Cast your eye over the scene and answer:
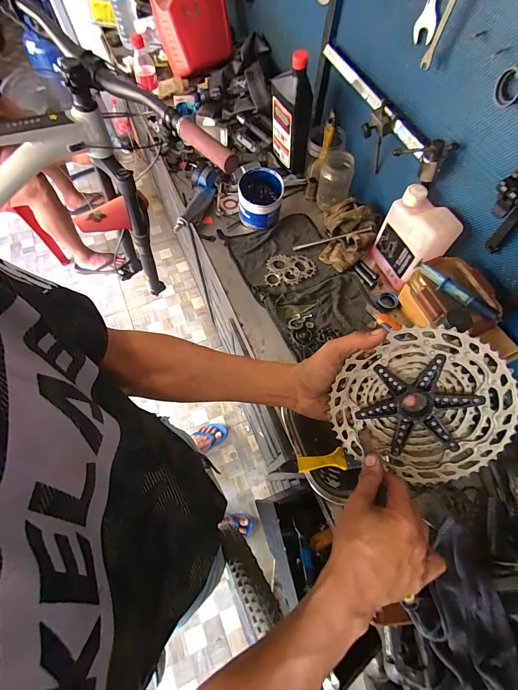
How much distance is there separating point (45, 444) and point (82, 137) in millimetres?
716

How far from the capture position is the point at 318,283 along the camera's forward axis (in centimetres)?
67.5

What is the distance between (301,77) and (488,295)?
0.549 m

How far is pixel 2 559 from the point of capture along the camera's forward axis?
0.154m

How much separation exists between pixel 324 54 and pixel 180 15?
50.5 centimetres

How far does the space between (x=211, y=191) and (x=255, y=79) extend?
0.362 m

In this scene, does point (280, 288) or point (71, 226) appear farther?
point (71, 226)

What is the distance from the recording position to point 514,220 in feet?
1.452

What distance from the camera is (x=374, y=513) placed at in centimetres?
31.2

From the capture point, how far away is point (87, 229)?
0.830 metres

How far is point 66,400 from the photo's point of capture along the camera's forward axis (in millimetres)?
220

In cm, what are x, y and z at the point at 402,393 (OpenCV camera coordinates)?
(17.3, 5.8, 37.0)

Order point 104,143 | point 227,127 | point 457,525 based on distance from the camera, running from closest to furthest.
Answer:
1. point 457,525
2. point 104,143
3. point 227,127

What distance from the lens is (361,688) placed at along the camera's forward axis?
74.4 cm

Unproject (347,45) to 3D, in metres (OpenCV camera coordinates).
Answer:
(0.179, -0.607, 0.620)

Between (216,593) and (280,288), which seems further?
(216,593)

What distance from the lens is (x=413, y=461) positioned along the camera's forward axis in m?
0.381

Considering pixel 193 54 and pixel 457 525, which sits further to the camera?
pixel 193 54

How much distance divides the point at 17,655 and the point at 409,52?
2.642ft

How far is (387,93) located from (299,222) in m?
0.283

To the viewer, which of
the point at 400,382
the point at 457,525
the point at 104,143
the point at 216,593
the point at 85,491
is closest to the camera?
the point at 85,491

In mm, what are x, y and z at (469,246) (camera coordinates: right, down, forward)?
(367, -172, 534)

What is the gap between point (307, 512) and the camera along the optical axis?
0.657 meters
